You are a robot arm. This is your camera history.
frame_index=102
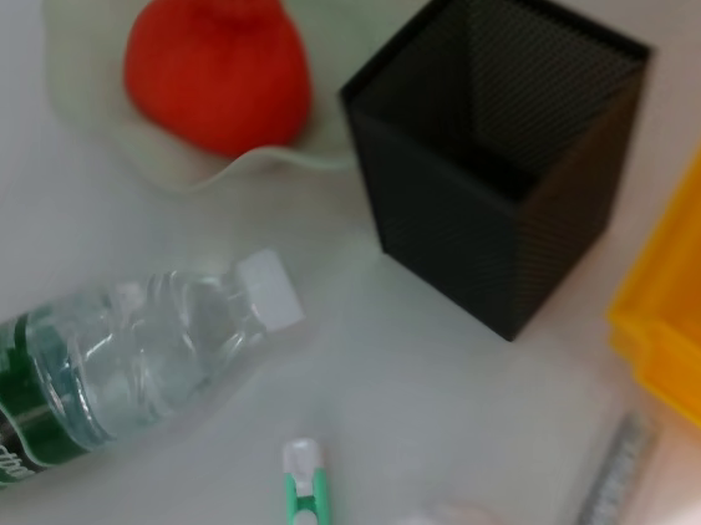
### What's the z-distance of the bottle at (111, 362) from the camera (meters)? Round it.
0.28 meters

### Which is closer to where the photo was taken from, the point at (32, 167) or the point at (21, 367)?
The point at (21, 367)

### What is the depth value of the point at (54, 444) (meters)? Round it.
0.28 meters

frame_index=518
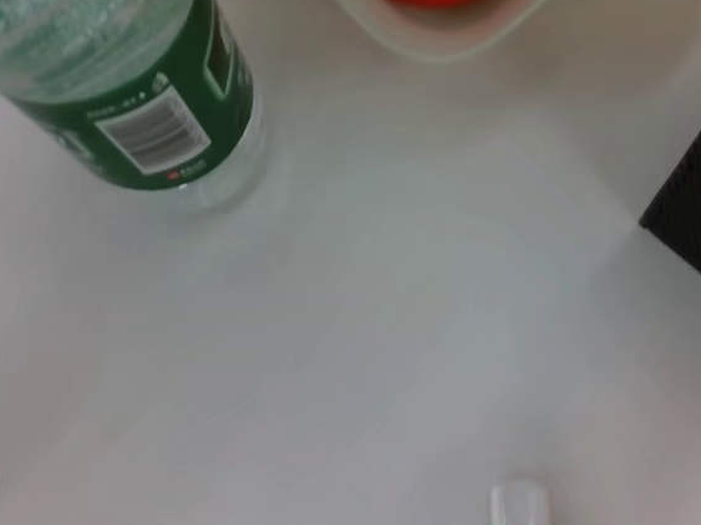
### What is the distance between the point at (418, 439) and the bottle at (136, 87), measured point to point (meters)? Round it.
0.12 meters

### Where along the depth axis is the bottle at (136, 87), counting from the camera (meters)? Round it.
0.18 meters

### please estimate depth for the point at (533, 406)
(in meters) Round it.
0.22 meters

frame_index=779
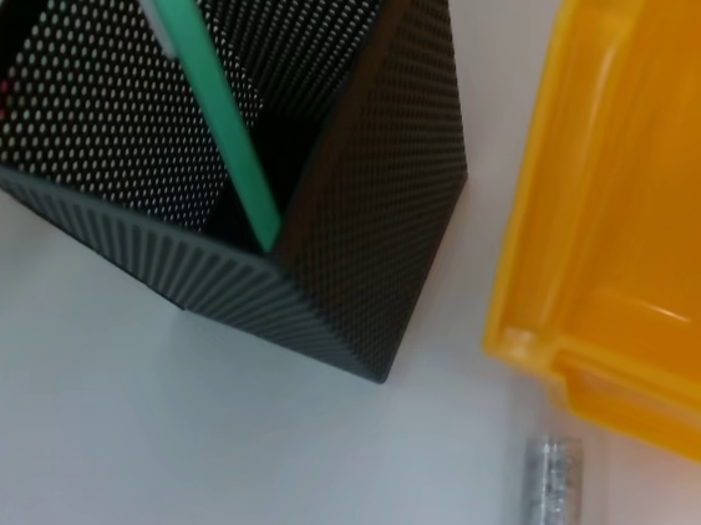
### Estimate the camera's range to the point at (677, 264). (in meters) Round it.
0.21 meters

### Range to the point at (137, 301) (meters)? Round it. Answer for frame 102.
0.29 meters

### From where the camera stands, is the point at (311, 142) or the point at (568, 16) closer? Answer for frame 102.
The point at (568, 16)

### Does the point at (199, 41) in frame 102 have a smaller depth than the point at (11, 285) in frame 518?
No

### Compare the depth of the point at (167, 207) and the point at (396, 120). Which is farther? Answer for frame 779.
The point at (167, 207)

